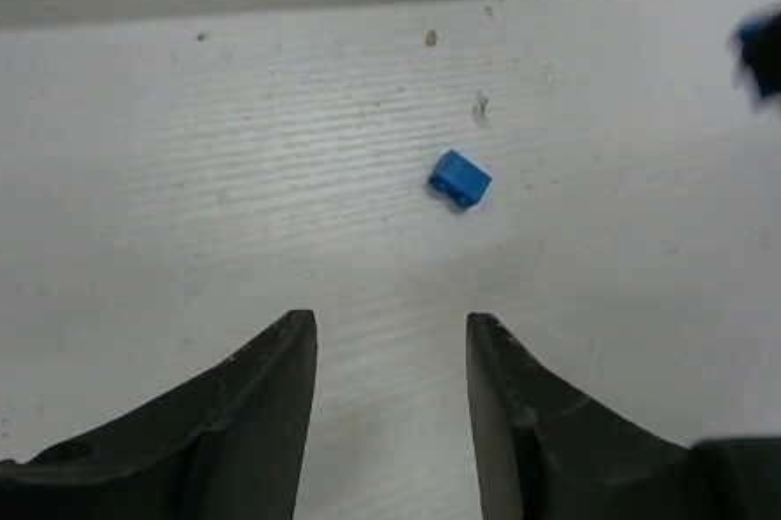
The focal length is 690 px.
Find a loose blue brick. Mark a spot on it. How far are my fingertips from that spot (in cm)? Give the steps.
Where the fingertips would meet: pixel (399, 324), depth ≈ 14.9 cm
Loose blue brick: pixel (459, 179), depth ≈ 20.5 cm
Forward = object depth − fingertip depth = 20.5 − 14.9 = 5.6 cm
Right of the fingertips ≈ 1.6 cm
Down from the fingertips ≈ -3.7 cm
Total distance = √(forward² + right² + down²) = √(5.6² + 1.6² + (-3.7)²) = 6.9 cm
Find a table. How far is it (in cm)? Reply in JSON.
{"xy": [125, 205], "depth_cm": 17.9}
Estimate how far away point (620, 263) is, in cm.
23.0
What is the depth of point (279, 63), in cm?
19.9
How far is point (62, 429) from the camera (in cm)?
16.6
